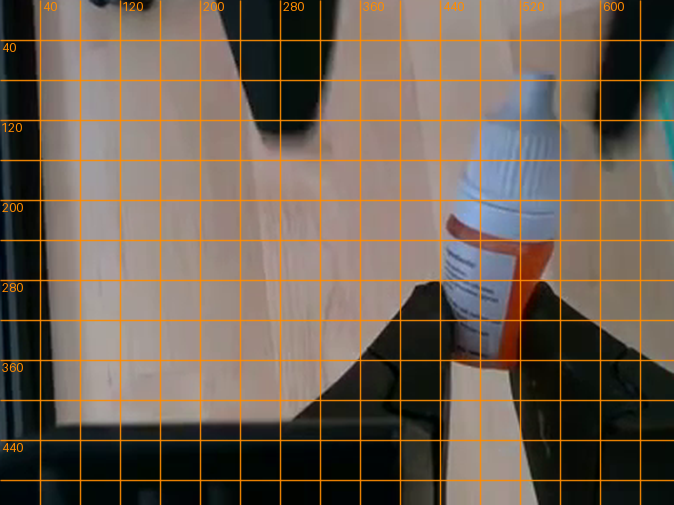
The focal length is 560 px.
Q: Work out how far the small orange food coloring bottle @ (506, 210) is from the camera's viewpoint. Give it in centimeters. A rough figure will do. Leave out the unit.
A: 9
